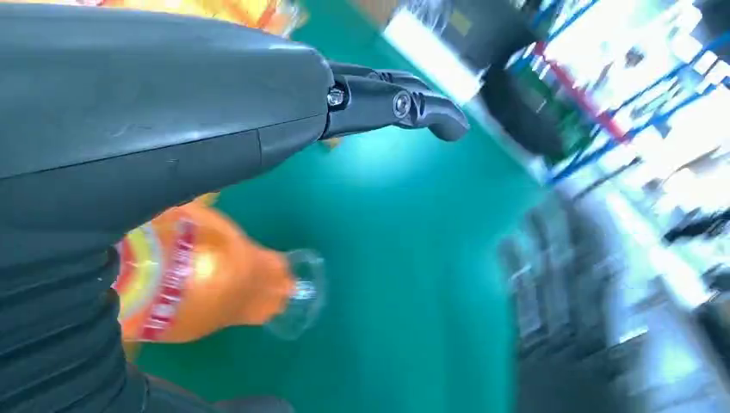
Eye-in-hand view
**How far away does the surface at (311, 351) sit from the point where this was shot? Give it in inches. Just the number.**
11.1

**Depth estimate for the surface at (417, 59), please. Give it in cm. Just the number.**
86.2

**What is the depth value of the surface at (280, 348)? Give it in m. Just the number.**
0.265

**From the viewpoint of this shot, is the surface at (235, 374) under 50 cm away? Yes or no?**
Yes.

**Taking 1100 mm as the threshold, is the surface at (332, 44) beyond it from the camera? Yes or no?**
No.

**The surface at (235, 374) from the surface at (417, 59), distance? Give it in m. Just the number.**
0.801

